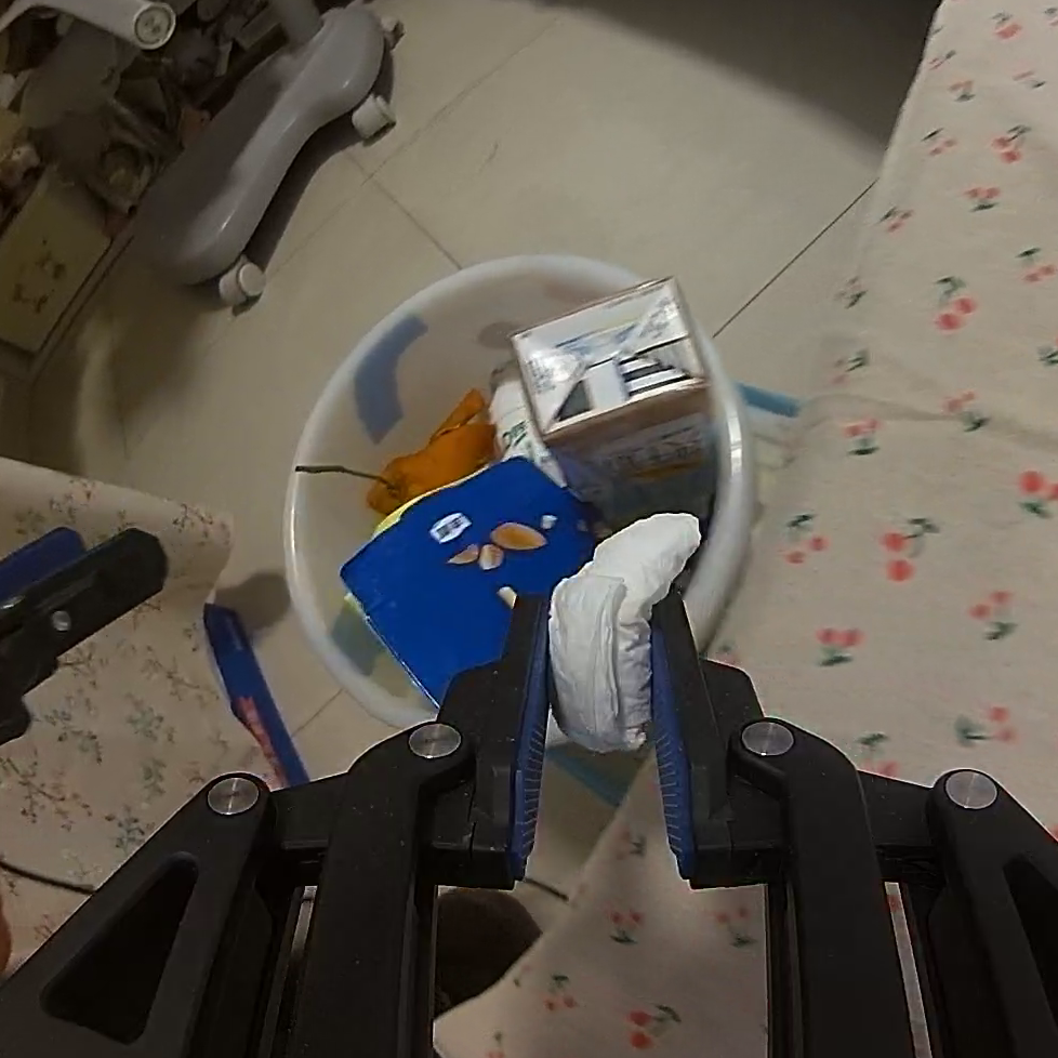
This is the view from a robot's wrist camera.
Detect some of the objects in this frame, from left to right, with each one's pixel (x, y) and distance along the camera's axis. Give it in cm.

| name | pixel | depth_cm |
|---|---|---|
| white trash bin | [387, 397] | 29.1 |
| blue snack package | [439, 586] | 21.8 |
| white cardboard box | [617, 389] | 17.2 |

